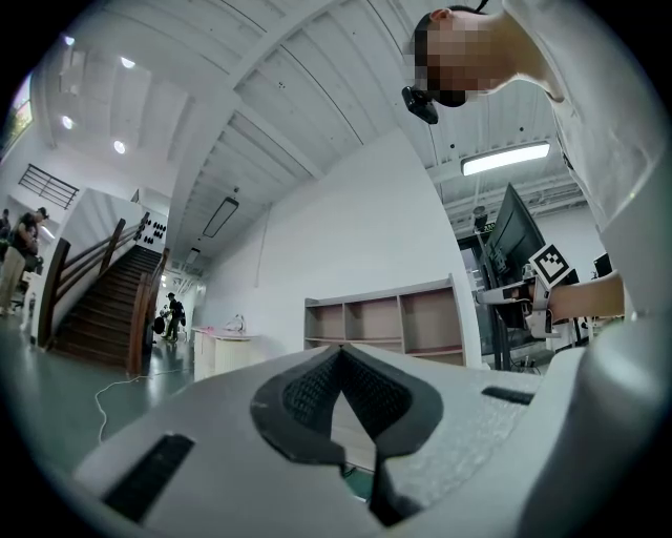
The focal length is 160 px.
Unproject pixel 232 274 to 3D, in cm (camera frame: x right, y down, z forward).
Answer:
(-175.2, 12.7, 239.1)

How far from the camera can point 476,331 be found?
22.43 inches

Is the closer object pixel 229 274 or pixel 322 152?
pixel 322 152

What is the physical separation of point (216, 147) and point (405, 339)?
97.38 inches

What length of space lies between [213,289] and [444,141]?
4624 mm

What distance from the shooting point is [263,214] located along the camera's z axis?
7.672 feet

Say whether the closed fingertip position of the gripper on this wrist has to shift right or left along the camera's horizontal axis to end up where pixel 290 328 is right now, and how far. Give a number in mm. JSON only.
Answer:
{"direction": "left", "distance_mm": 395}

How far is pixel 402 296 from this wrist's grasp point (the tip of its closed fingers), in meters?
0.736

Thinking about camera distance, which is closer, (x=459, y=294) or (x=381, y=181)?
(x=459, y=294)

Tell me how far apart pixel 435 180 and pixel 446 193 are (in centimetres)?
60.6

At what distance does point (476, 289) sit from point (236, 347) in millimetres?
3820

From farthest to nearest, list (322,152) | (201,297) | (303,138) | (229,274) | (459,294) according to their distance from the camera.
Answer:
(201,297) > (229,274) > (322,152) > (303,138) > (459,294)

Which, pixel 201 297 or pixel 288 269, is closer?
pixel 288 269

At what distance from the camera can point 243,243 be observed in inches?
98.60

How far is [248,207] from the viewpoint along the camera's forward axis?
2.268 m

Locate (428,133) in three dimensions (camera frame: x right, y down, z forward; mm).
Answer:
(995, -1442, 1265)

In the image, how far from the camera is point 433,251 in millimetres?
802

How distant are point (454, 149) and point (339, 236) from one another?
1814 mm

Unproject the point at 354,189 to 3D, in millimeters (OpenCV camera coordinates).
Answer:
(155, -683, 1307)

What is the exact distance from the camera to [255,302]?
1.688 meters

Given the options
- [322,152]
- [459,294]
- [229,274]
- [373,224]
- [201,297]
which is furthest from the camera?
[201,297]

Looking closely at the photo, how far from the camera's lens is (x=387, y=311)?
85.8 centimetres

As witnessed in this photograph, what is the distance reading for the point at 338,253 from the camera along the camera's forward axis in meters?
1.191

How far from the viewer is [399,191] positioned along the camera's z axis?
1037 millimetres

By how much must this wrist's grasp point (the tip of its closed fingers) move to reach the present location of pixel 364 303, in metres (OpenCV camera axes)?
(0.165, 0.167, 0.840)

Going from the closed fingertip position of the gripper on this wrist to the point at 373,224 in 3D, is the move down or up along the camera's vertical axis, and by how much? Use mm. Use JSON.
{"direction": "up", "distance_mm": 357}

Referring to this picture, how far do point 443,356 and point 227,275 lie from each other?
3.176 m
